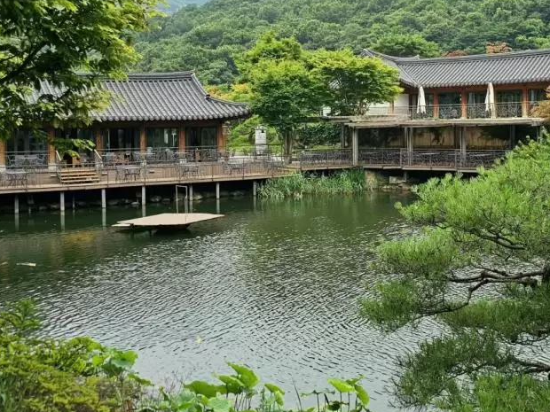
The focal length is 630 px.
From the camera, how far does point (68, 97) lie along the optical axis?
203 inches

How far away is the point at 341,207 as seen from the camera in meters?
21.7

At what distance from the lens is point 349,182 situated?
26574 millimetres

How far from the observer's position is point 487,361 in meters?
4.50

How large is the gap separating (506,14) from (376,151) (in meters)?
27.6

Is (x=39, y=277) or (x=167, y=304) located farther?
(x=39, y=277)

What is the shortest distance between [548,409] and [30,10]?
3.75 metres

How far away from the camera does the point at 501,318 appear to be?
15.1ft

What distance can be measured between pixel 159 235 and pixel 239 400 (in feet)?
37.9

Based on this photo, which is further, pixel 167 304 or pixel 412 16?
pixel 412 16

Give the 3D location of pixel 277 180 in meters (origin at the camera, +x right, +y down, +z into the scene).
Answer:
(0.13, -1.06, 25.58)

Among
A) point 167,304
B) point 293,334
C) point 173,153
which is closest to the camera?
point 293,334

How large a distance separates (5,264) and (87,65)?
34.6 ft

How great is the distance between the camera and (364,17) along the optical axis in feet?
182

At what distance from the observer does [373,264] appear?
17.3ft

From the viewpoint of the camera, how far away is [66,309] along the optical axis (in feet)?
34.7

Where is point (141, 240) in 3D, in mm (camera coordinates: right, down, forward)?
(-3384, 874, 16519)

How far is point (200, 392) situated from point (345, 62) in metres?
24.0

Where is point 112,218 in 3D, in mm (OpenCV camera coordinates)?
(-5179, 381, 20771)

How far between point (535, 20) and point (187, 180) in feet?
116

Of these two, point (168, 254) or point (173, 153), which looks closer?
point (168, 254)

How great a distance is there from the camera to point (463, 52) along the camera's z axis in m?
41.0

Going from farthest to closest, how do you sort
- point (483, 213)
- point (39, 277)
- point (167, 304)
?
point (39, 277) > point (167, 304) > point (483, 213)
